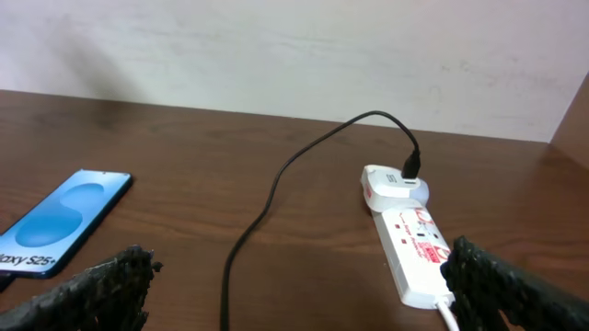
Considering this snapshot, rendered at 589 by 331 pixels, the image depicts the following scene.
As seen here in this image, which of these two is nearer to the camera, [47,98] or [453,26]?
[453,26]

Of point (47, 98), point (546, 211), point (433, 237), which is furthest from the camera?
point (47, 98)

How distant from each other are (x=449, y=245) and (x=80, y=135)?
56.5 cm

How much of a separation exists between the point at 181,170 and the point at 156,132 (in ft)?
0.44

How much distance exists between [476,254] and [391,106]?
56.7cm

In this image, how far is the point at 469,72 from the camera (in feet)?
1.87

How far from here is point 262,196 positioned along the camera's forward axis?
1.283 ft

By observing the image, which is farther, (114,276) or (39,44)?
(39,44)

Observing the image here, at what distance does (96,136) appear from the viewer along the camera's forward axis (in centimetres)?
48.8

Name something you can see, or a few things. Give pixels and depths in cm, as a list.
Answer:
- pale wall [294,46]: 54.9 cm

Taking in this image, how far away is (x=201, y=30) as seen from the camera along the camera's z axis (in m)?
0.54

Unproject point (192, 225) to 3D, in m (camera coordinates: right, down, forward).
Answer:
(-0.111, 0.069, 0.335)

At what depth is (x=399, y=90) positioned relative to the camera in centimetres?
59.1

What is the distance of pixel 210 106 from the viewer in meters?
0.61

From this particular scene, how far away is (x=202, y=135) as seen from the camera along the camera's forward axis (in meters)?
0.52

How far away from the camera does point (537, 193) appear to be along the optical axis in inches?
17.57

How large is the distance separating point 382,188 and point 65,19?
61.2 cm

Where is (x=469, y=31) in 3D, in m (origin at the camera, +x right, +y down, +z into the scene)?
(0.320, -0.239, 0.532)
